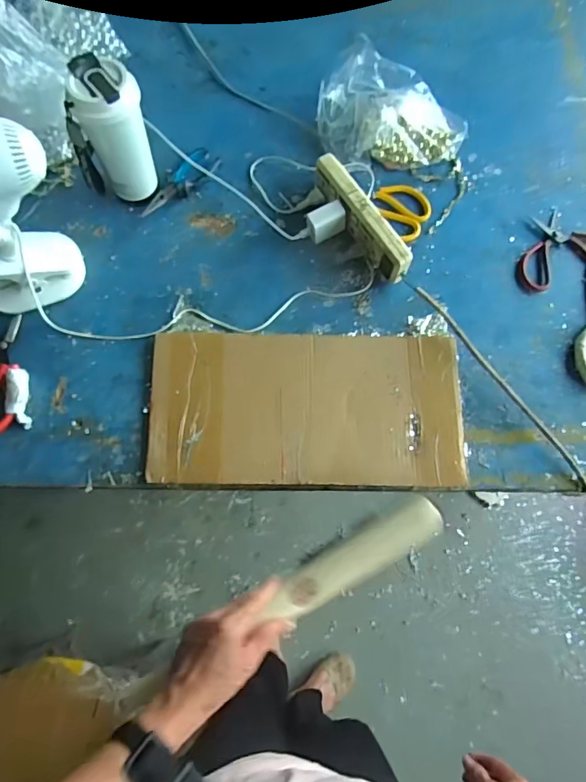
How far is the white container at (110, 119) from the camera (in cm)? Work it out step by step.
Endpoints: (93, 53), (123, 200)
Actual span ≈ 20.9 cm
Span in pixels = sqrt((123 - 93)^2 + (200 - 53)^2) = 150 px
Focal length ≈ 480 px
Distance from the camera = focal length * actual span / span in pixels = 480 * 20.9 / 150 = 66.9 cm
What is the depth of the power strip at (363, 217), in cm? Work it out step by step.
Endpoints: (316, 162), (406, 273)
Actual span ≈ 21.1 cm
Span in pixels = sqrt((406 - 316)^2 + (273 - 162)^2) = 143 px
Distance from the camera = focal length * actual span / span in pixels = 480 * 21.1 / 143 = 70.8 cm
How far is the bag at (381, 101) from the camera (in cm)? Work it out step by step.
Endpoints: (327, 74), (450, 161)
Actual span ≈ 24.3 cm
Span in pixels = sqrt((450 - 327)^2 + (161 - 74)^2) = 151 px
Distance from the camera = focal length * actual span / span in pixels = 480 * 24.3 / 151 = 77.2 cm
